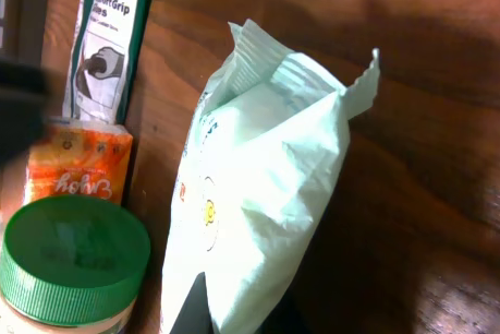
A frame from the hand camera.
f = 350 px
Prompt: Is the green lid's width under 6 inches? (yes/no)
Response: yes

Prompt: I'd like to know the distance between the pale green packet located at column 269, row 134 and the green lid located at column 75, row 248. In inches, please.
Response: Best guess: 4.9 inches.

